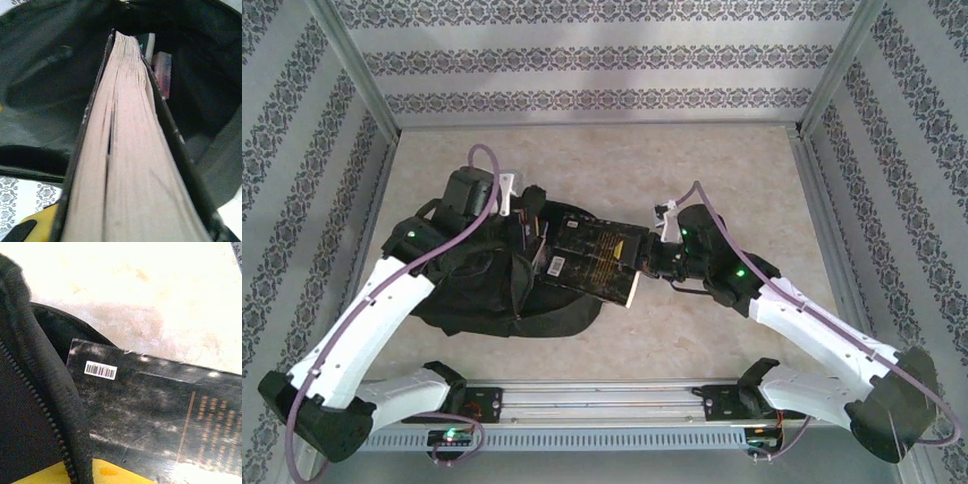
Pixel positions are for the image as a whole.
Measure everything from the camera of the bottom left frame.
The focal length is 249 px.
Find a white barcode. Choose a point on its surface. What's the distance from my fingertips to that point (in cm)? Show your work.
Where the fingertips would meet: at (86, 471), depth ≈ 9.4 cm
White barcode: at (99, 370), depth ≈ 20.1 cm
Ahead = object depth − fingertip depth = 20.1 − 9.4 = 10.7 cm
Right of the fingertips ≈ 1.2 cm
Down from the fingertips ≈ -4.3 cm
Straight-line distance = √(ahead² + right² + down²) = √(10.7² + 1.2² + (-4.3)²) = 11.6 cm
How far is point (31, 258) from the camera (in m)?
0.408
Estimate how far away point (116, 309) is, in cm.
45.4
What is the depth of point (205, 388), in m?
0.190
